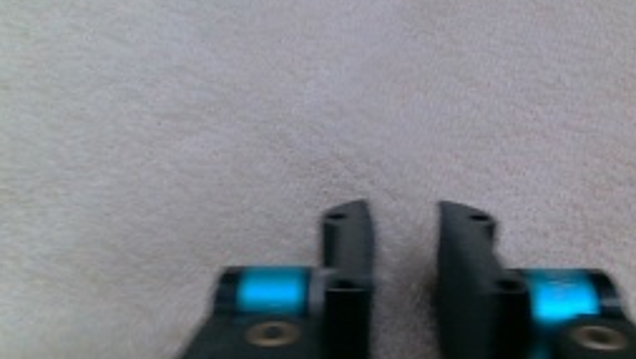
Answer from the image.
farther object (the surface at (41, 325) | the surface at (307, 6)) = The surface at (307, 6).
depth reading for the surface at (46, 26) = 14.7 centimeters.
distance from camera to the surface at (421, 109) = 13.7 centimeters.
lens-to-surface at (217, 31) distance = 14.8 centimeters.
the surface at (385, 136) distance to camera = 13.3 centimeters.
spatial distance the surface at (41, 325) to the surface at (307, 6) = 10.2 centimeters.
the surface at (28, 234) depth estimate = 11.8 centimeters.
